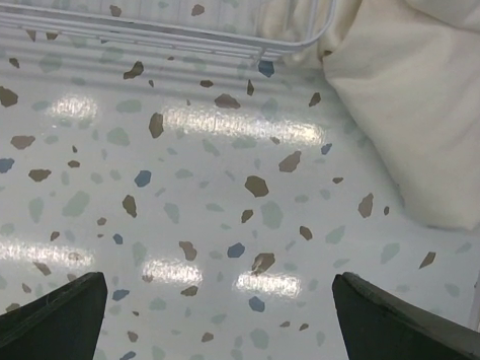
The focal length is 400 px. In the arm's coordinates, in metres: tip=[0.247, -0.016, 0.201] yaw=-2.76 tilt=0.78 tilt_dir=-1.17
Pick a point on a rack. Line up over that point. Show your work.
Rack: pixel (215, 17)
Where the gripper would land: (226, 230)
Error right in the image: about -0.009 m
Error up in the image: about 0.174 m
Image right, in the arm's axes = (cos(yaw), sin(yaw)) = (cos(-2.76), sin(-2.76)) = (-0.928, -0.372)
Image up, in the arm's axes = (-sin(yaw), cos(yaw)) = (0.372, -0.928)
Move = error right * image right + error up * image up = -0.009 * (-0.928, -0.372) + 0.174 * (0.372, -0.928) = (0.073, -0.158) m
Goal = tip + move = (0.247, -0.016) + (0.073, -0.158) = (0.320, -0.174) m
Distance to move = sqrt(0.073^2 + (-0.158)^2) = 0.174 m
Already lined up (within 0.02 m)? 0.174 >= 0.02, so no
